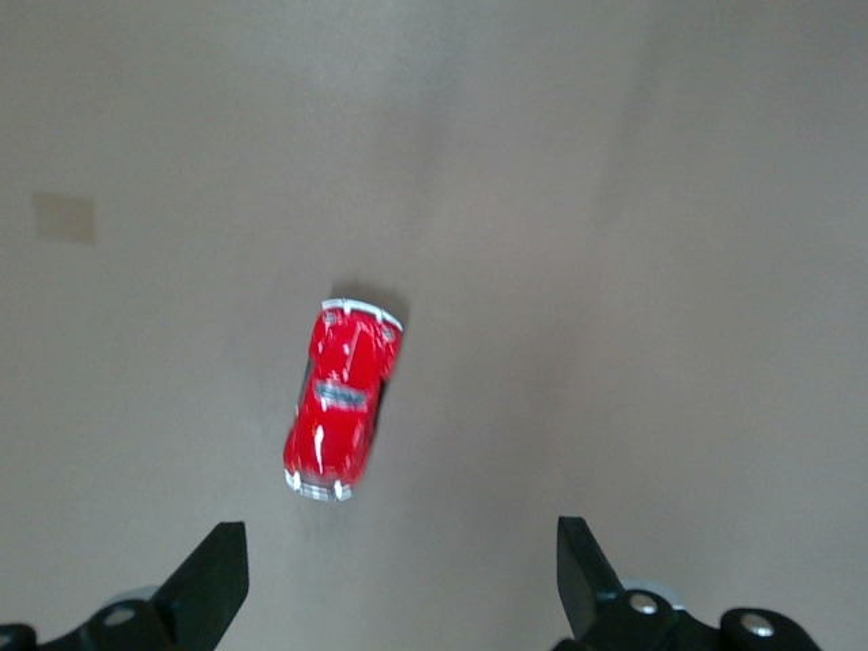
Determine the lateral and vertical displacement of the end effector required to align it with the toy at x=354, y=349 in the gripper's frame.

Shift 1.2 inches to the left and 1.8 inches up.

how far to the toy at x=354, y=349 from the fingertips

I'd put it at 4.5 inches.

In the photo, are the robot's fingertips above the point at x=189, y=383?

No.

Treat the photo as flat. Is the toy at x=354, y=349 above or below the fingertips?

In the photo, the toy at x=354, y=349 is above the fingertips.

